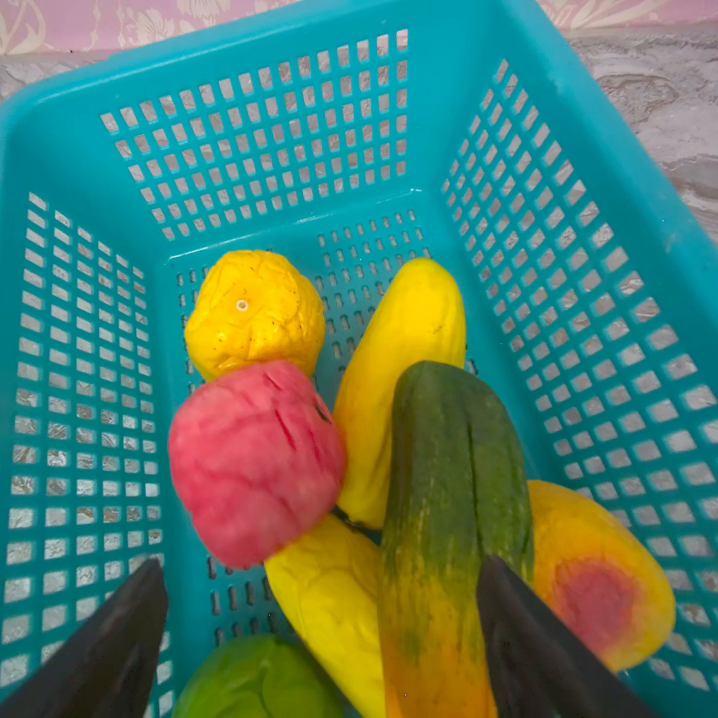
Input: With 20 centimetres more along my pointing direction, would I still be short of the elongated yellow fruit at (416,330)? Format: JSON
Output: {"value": false}
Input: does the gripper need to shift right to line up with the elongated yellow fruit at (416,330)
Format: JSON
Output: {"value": true}
